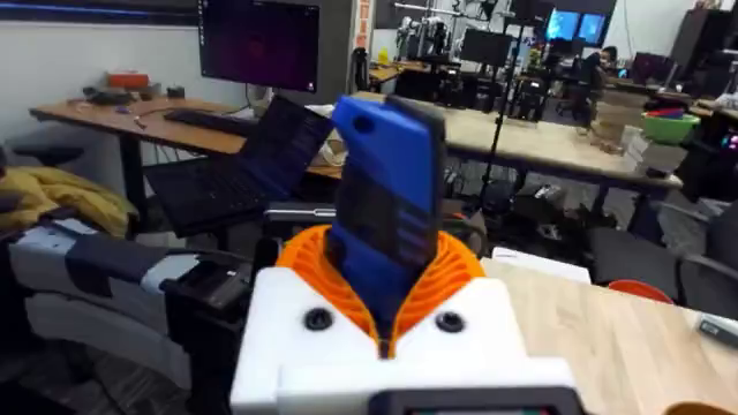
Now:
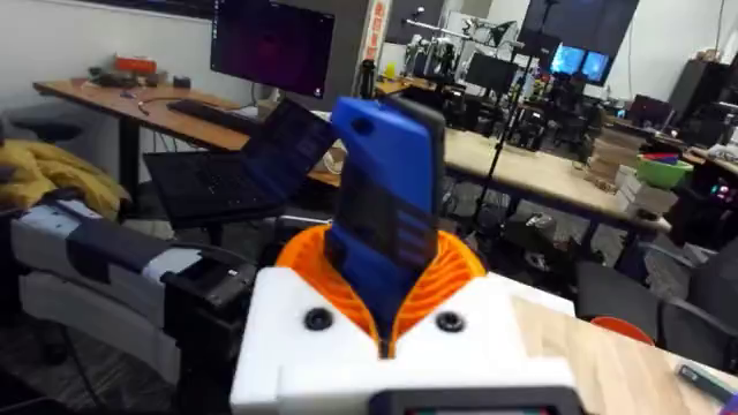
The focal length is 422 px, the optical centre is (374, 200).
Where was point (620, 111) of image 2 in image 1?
[622, 71]
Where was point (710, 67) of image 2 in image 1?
[711, 15]
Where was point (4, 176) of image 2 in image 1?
[10, 204]
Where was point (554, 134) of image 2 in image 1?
[555, 102]
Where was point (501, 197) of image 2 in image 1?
[507, 172]
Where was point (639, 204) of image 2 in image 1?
[647, 163]
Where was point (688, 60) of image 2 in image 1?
[688, 11]
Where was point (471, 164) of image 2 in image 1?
[473, 141]
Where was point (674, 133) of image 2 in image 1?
[678, 87]
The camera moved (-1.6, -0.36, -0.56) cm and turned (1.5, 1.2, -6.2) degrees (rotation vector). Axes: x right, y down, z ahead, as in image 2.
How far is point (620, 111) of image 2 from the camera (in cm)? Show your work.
In image 1: (622, 71)
Lens distortion: small
With the camera's turn undone = (622, 71) rotated by (-1.5, -1.2, 6.2) degrees = (620, 111)
Shift in x = 620 - 620 = 0 px, too small to triangulate
Depth by eye ≈ 565.8 cm
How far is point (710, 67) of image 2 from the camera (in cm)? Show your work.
In image 1: (711, 15)
Lens distortion: small
With the camera's turn undone = (711, 15) rotated by (-1.5, -1.2, 6.2) degrees = (710, 67)
Shift in x = 710 - 710 = 0 px, too small to triangulate
Depth by eye ≈ 551.9 cm
